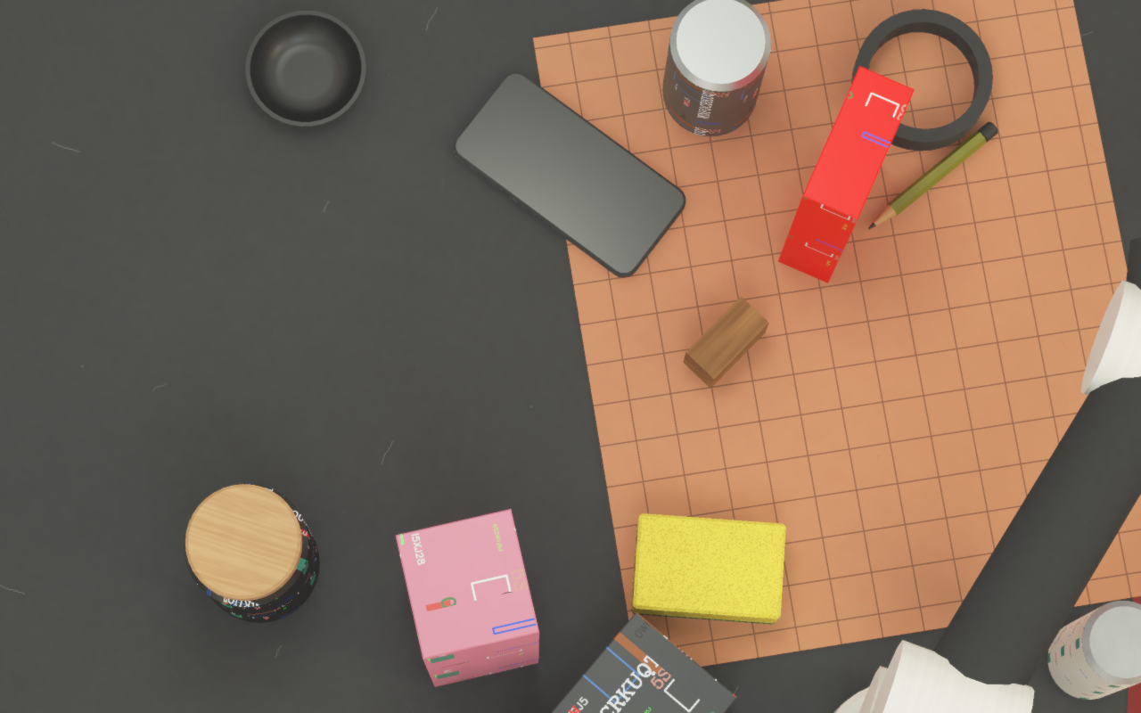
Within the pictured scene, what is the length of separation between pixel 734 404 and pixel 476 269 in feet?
0.654

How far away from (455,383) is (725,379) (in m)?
0.184

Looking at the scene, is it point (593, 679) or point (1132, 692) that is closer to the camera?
point (593, 679)

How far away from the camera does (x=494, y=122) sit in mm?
2032

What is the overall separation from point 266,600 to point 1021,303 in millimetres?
558

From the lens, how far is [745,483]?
6.547 ft

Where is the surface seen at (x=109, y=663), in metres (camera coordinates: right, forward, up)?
(-0.308, 1.970, -0.205)

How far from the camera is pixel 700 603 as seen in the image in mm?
1940

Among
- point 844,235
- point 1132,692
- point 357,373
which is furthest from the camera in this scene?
point 1132,692

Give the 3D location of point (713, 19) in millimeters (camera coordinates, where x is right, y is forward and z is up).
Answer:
(93, 1929, 220)

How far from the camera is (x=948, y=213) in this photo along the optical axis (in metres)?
2.032

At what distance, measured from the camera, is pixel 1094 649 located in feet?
6.054

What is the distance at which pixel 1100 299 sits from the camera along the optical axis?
2.022m

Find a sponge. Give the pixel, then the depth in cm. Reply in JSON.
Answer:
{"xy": [708, 569], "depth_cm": 194.4}

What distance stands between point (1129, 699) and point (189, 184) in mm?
1233

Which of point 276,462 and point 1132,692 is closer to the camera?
point 276,462

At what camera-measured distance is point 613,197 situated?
6.637 ft

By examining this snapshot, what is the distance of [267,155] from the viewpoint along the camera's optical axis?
6.679 ft
